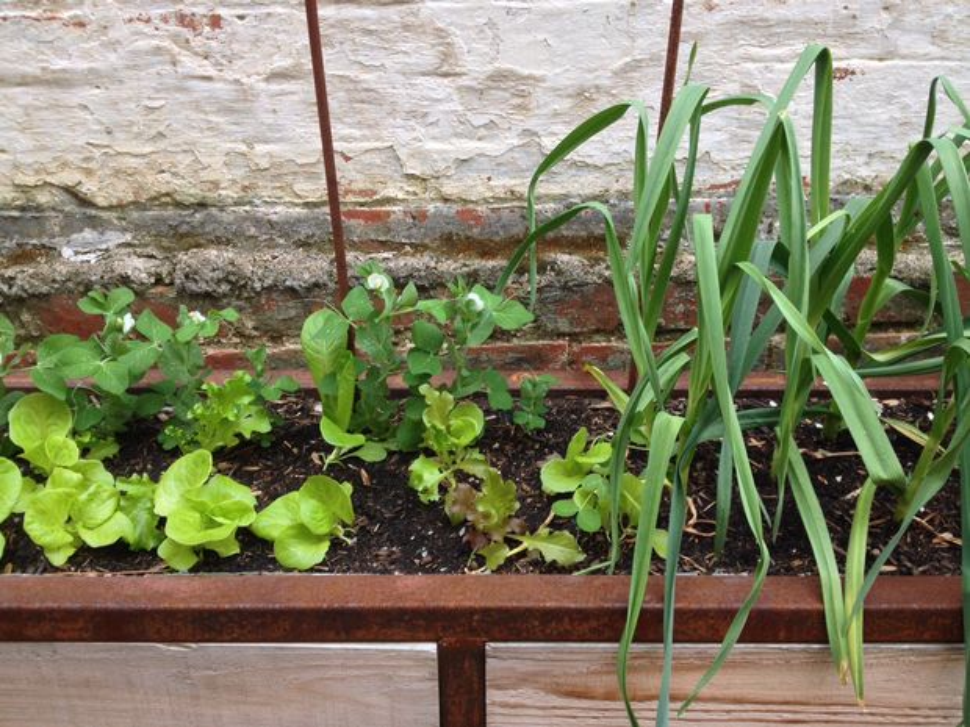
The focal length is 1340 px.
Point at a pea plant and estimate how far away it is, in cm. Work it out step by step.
Position in the image: (413, 360)
Endpoints: (313, 376), (532, 316)
Span in pixels = sqrt((532 - 313)**2 + (376 - 316)**2) = 227 px
True span ~ 25.3 cm
Depth = focal length * true span / span in pixels = 1340 * 25.3 / 227 = 149.3 cm
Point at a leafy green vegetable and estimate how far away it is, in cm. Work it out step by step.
Position in the image: (201, 510)
Endpoints: (190, 568), (207, 451)
Span in pixels = sqrt((207 - 190)**2 + (568 - 451)**2) = 118 px
True span ~ 12.2 cm
Depth = focal length * true span / span in pixels = 1340 * 12.2 / 118 = 138.5 cm
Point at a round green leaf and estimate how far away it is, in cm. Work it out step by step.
Position in the image: (196, 527)
Endpoints: (166, 524), (233, 532)
Span in pixels = sqrt((233 - 166)**2 + (532 - 524)**2) = 67 px
True span ~ 6.8 cm
Depth = focal length * true span / span in pixels = 1340 * 6.8 / 67 = 136.0 cm
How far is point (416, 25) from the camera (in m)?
1.778
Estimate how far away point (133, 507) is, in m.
1.413
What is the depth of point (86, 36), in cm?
176.3
